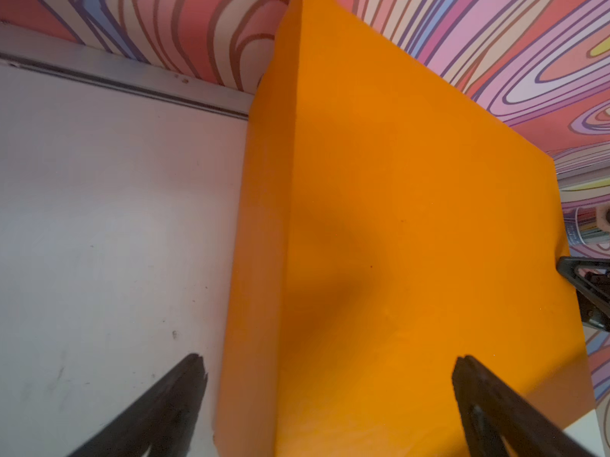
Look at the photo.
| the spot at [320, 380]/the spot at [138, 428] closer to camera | the spot at [138, 428] |
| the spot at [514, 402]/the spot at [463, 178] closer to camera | the spot at [514, 402] |
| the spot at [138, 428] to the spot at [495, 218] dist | 0.234 meters |
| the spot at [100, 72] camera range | 0.193 meters |
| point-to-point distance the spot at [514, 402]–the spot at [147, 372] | 0.197 meters |
